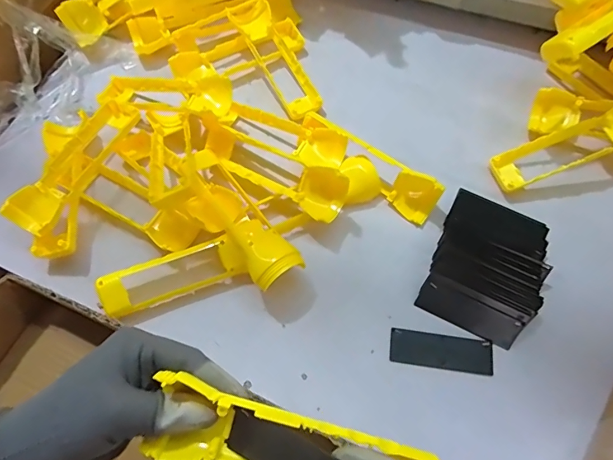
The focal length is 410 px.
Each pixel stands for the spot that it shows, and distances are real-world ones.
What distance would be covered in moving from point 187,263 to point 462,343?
0.275 m

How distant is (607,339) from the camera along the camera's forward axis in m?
0.397

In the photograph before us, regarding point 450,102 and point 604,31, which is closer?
point 604,31

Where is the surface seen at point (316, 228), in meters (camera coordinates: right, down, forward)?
(0.010, -0.001, 0.431)

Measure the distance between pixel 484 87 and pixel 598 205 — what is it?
0.184m

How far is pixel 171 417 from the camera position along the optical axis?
0.227m

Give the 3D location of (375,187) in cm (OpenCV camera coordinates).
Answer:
(7.2, -4.5, 43.9)

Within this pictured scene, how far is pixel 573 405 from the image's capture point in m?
0.375

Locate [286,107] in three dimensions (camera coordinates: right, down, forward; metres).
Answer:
(-0.024, -0.143, 0.480)

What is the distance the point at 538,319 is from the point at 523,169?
0.165 m

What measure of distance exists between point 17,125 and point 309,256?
0.387 metres

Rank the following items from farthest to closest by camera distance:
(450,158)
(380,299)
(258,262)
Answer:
1. (450,158)
2. (380,299)
3. (258,262)

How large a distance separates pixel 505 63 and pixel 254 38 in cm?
31.1

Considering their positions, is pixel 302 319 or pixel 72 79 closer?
pixel 302 319

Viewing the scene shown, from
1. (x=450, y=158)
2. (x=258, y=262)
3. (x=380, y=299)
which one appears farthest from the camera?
(x=450, y=158)

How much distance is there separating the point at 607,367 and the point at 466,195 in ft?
0.658

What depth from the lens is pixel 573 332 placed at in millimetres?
399

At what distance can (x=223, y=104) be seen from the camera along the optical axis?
0.441 m

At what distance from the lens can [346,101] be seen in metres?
0.515

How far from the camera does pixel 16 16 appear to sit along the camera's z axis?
45.6 cm

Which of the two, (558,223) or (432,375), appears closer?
(432,375)

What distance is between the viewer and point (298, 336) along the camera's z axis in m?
0.392

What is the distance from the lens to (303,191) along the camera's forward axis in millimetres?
416
